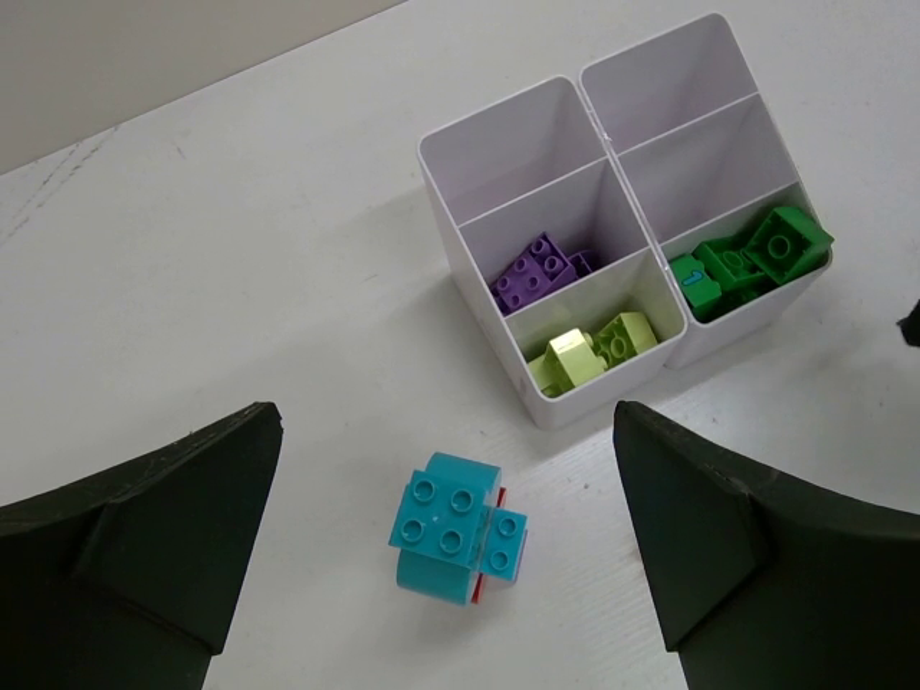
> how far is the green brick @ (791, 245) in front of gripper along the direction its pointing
16 centimeters
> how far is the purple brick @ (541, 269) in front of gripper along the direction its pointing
17 centimeters
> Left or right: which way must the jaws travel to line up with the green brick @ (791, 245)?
right
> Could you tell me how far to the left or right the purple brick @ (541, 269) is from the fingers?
right by 5 centimeters
